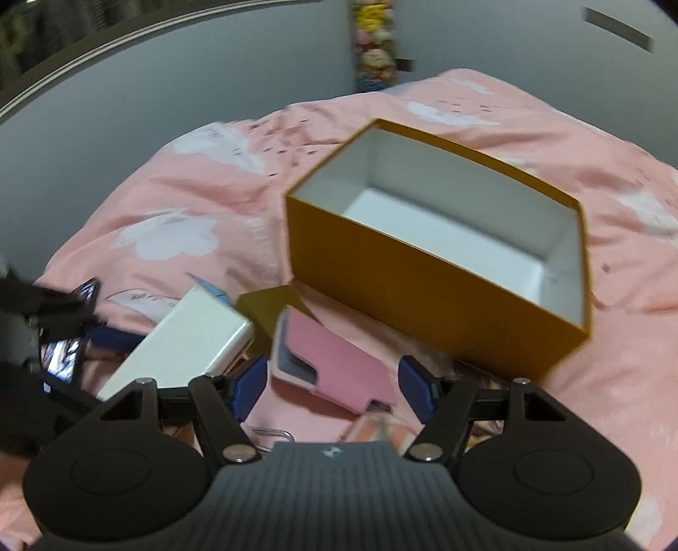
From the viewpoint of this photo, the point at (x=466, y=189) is 39 cm away.
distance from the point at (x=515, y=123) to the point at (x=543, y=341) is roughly 52 cm
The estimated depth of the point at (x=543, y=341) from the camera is 23 cm.
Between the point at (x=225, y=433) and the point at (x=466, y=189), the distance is 42 cm.
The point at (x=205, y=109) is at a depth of 120 cm.
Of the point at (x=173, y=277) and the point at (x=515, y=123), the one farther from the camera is the point at (x=515, y=123).
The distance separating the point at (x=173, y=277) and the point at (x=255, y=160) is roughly 37 cm.
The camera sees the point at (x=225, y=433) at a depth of 6 cm.
